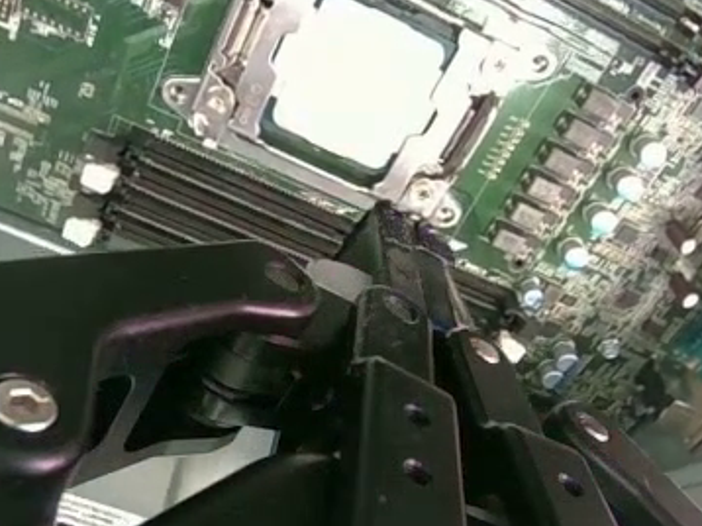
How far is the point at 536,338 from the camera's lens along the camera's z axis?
0.935ft

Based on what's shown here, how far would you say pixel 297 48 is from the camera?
0.23 meters

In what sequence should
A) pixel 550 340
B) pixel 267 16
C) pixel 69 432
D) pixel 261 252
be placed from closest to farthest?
1. pixel 69 432
2. pixel 261 252
3. pixel 267 16
4. pixel 550 340

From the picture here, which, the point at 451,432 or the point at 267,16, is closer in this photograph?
the point at 451,432

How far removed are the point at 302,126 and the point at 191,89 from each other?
3.6 centimetres

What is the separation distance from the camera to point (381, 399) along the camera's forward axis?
9.1 cm

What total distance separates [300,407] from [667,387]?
0.21 metres

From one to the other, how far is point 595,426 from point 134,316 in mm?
71

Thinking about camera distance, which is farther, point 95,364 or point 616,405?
point 616,405

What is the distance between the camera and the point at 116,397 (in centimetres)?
9.2

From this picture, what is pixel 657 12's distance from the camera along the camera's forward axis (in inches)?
8.86

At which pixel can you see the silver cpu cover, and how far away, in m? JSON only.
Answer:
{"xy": [230, 50], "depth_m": 0.225}

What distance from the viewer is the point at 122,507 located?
7.36 inches

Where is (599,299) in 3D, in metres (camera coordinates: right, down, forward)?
(0.088, 0.013, 0.277)

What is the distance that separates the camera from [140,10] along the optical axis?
0.743ft

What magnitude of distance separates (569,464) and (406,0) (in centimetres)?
15.9

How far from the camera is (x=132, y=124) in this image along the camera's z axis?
0.24 meters

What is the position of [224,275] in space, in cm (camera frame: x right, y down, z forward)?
(-1.7, 0.2, 10.3)
